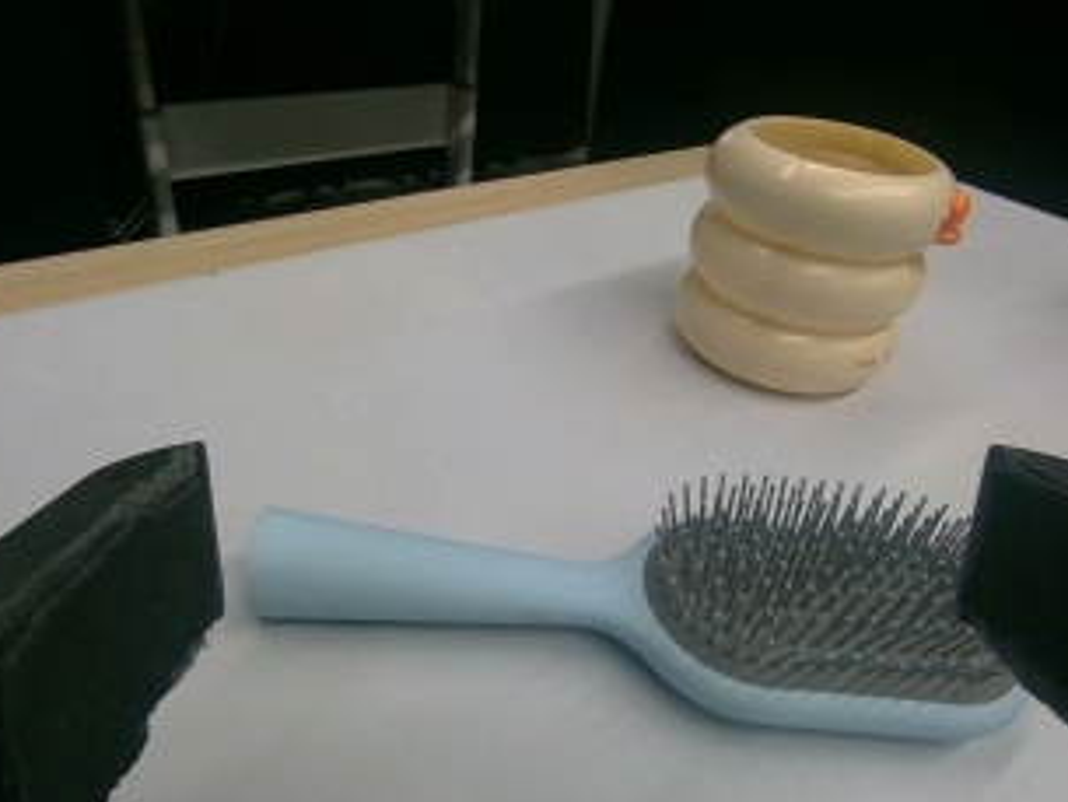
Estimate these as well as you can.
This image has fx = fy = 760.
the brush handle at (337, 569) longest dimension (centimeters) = 9.9
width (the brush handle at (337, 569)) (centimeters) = 2.3
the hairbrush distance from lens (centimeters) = 20.6
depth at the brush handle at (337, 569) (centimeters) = 20.7
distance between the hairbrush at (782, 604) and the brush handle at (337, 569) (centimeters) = 12.1
